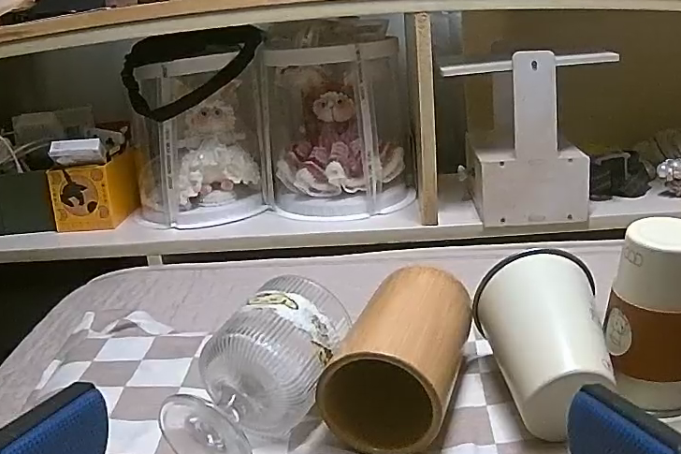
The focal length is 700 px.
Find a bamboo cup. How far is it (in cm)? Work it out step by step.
Position in the image: (425, 330)
Edge pixels: (343, 343), (456, 378)
Size in pixels = √((456 − 343)² + (378 − 343)²) = 118 px
True size ≈ 6.7 cm
Depth = focal length × true size ÷ size in pixels = 700 × 6.7 ÷ 118 = 39.7 cm
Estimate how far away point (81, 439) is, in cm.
12.6
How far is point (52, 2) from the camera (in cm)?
78.6
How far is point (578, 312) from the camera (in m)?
0.392
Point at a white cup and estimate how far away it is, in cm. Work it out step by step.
Position in the image: (534, 301)
Edge pixels: (499, 365), (598, 319)
Size in pixels = √((598 − 499)² + (365 − 319)²) = 109 px
True size ≈ 6.5 cm
Depth = focal length × true size ÷ size in pixels = 700 × 6.5 ÷ 109 = 41.7 cm
